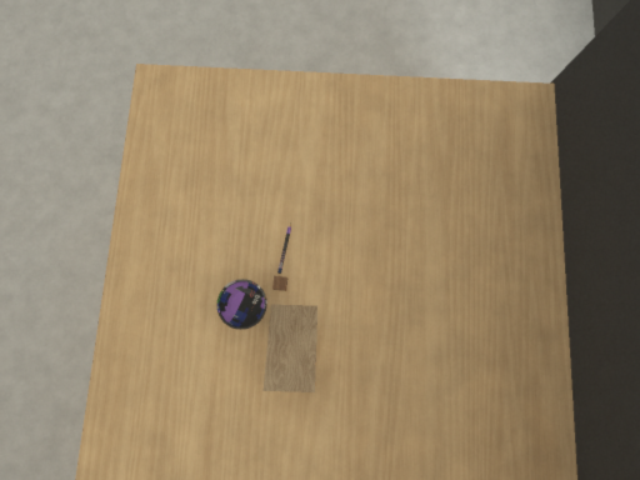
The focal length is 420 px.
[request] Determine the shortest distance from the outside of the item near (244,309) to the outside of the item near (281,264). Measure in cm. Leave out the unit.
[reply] 5
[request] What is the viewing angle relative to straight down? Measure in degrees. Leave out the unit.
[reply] 11
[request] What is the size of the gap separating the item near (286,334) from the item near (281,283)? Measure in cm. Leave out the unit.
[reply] 3
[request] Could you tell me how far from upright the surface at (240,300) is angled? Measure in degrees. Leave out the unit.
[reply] 89
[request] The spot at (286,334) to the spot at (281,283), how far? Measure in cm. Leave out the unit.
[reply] 11
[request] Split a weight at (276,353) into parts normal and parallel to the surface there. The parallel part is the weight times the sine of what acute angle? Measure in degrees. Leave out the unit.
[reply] 20
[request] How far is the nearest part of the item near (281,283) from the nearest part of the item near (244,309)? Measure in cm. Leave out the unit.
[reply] 2
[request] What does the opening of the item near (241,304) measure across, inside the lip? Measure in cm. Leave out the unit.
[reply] 9
